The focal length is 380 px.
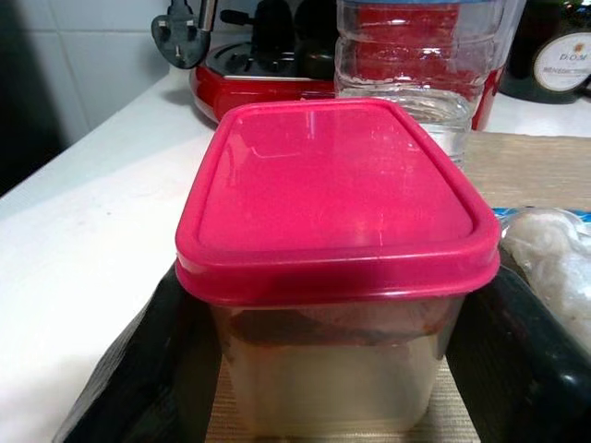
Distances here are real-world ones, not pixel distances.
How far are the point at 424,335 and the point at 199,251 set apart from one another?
4.6cm

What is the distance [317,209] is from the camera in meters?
0.074

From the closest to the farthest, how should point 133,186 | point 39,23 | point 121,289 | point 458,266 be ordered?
point 458,266 < point 121,289 < point 133,186 < point 39,23

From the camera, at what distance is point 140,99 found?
338 millimetres

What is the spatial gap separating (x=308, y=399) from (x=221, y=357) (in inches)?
0.93

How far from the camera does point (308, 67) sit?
26.6 centimetres

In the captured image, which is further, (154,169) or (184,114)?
(184,114)

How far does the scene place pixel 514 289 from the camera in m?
0.065

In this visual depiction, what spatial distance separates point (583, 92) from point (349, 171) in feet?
1.332

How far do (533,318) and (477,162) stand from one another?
0.215 m

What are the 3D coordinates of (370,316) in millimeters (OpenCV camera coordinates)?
(14, 17, 68)

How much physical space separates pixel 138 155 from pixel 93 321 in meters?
0.144

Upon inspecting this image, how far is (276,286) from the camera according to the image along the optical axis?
0.198ft

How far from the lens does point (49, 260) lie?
0.166 meters

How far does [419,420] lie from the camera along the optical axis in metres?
0.095

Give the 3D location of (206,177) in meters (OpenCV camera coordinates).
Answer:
(-0.020, -0.010, 0.085)

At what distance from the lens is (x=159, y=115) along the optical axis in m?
0.305

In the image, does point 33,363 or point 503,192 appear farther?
point 503,192

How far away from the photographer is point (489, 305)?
0.066 metres

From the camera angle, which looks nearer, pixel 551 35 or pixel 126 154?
pixel 126 154

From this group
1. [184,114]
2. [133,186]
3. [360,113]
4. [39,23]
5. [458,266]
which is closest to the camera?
[458,266]

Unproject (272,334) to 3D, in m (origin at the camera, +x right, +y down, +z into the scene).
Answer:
(-0.004, 0.022, 0.072)

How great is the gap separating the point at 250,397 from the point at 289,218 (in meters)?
0.048
